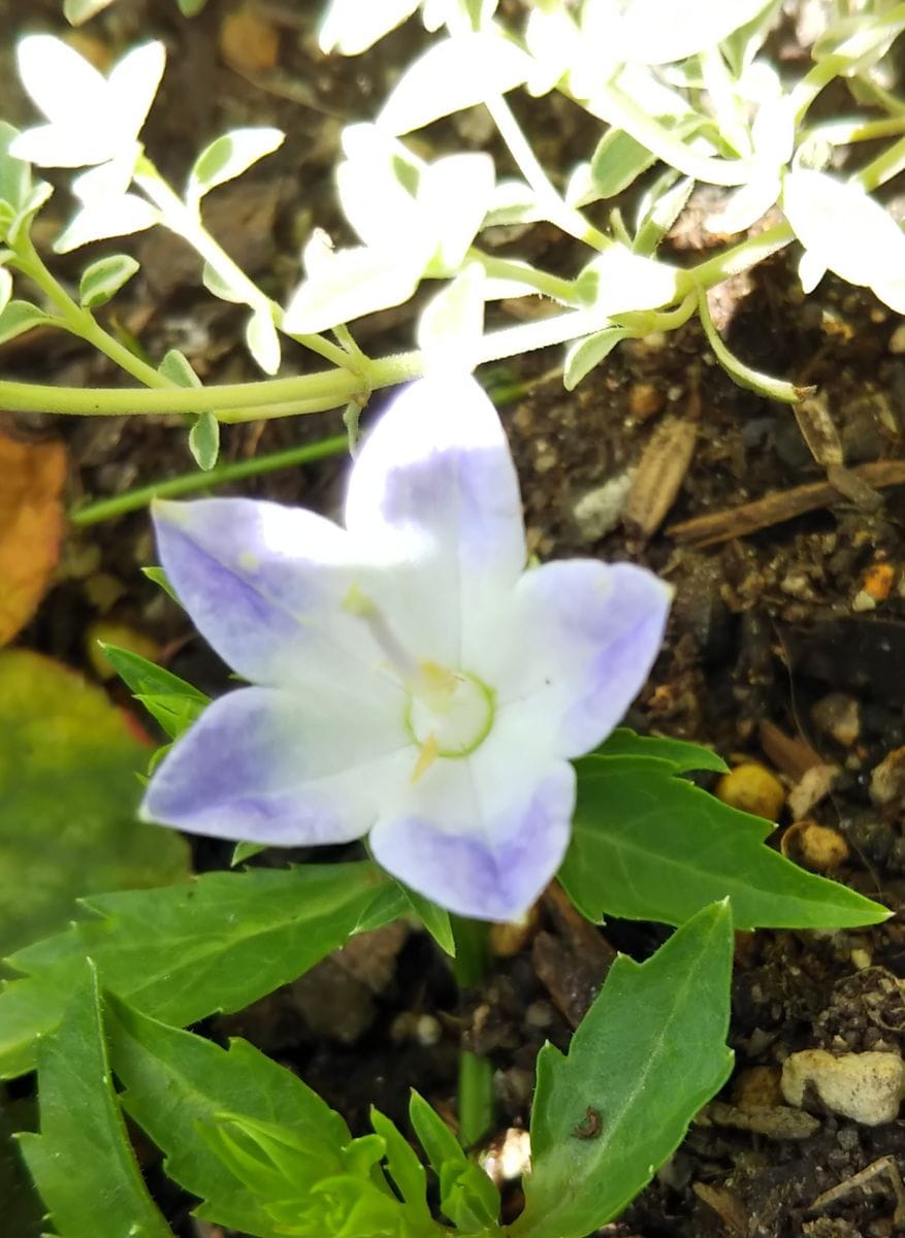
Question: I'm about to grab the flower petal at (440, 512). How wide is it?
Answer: 10mm

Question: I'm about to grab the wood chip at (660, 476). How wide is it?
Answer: 4mm

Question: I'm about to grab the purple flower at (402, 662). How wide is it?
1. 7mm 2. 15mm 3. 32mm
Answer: 3.

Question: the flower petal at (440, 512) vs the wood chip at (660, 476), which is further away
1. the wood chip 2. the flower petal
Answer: 1.

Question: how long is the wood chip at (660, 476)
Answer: 10mm

